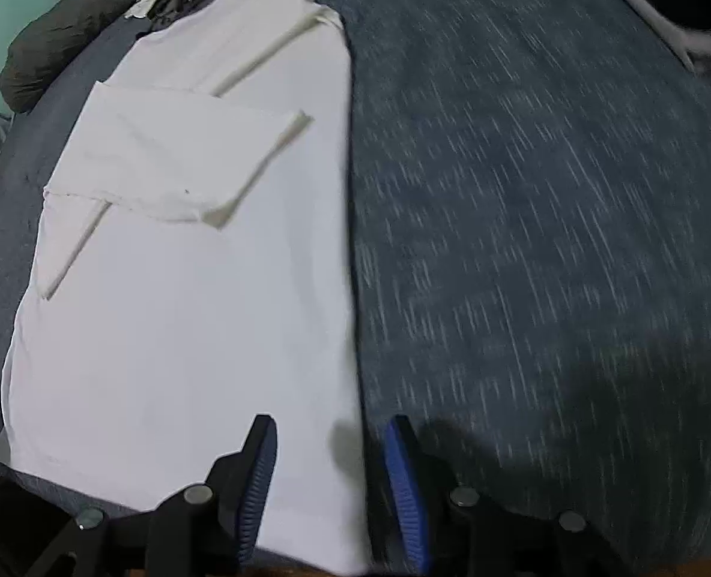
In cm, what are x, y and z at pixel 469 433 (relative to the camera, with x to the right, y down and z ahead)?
(4.4, 5.3, 12.6)

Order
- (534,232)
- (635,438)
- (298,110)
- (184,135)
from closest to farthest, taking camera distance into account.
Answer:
(635,438), (534,232), (298,110), (184,135)

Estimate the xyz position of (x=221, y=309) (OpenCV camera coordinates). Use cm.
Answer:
(-7.3, 1.0, 19.4)

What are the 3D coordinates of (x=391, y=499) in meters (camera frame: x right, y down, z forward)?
(0.016, 0.083, 0.129)

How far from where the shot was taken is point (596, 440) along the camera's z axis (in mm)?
107

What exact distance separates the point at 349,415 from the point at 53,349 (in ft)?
1.04

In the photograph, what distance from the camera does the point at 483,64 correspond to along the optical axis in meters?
0.18

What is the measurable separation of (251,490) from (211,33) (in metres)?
0.43

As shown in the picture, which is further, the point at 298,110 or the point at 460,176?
the point at 298,110

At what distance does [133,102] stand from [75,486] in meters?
0.39

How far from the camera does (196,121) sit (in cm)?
27.1

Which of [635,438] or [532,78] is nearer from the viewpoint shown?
[635,438]

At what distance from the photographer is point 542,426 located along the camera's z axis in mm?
117

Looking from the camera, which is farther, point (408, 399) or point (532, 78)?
point (532, 78)

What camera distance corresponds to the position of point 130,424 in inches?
7.79

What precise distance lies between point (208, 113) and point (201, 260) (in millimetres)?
143

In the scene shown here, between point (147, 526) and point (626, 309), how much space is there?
0.17 m

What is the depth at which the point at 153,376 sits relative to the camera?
20.1 centimetres

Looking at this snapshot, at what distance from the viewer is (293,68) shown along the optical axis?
24.6 cm

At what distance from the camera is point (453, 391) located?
13.4cm

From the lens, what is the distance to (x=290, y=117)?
226mm

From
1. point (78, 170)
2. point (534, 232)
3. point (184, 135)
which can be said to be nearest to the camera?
point (534, 232)
